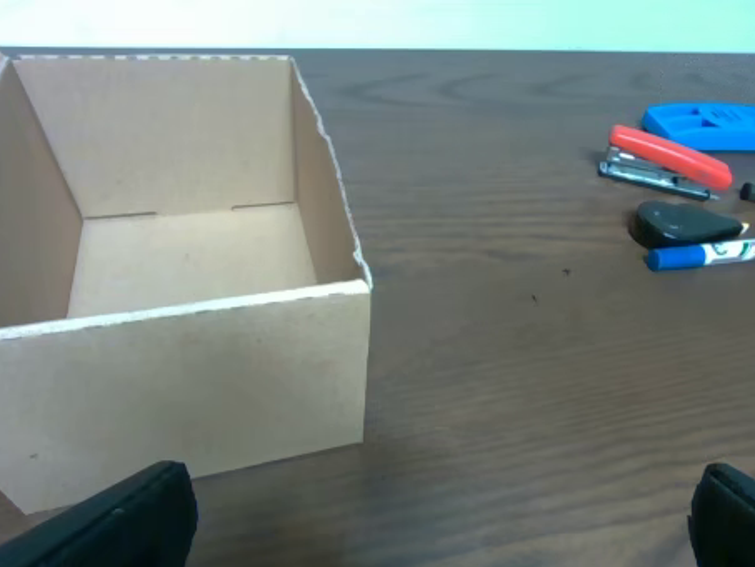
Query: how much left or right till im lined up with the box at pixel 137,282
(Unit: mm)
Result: left: 168
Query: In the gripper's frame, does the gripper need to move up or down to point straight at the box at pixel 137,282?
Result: down
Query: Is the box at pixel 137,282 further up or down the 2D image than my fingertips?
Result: up
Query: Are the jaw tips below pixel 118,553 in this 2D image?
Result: no
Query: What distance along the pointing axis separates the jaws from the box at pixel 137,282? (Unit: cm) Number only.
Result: 20.3
